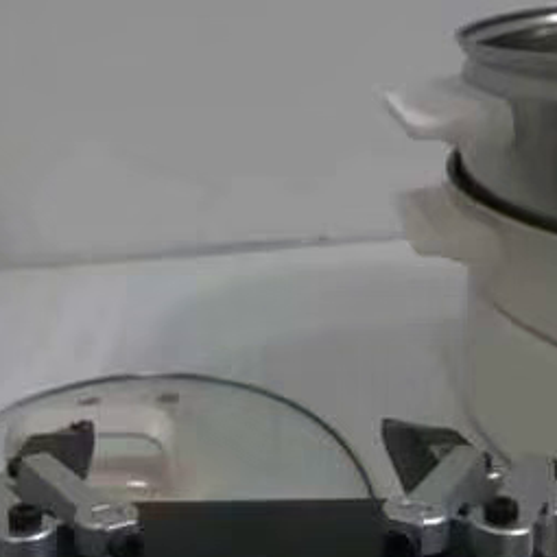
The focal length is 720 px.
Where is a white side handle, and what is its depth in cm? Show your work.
Location: (446, 110)
Edges: (392, 112), (510, 112)
Size in the image = 510 - 392 = 118 px
Actual size ≈ 5.3 cm
Distance = focal length × actual size / size in the image = 720 × 5.3 / 118 = 32.3 cm
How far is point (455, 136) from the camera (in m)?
0.320
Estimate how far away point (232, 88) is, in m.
0.659
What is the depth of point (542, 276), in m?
0.312
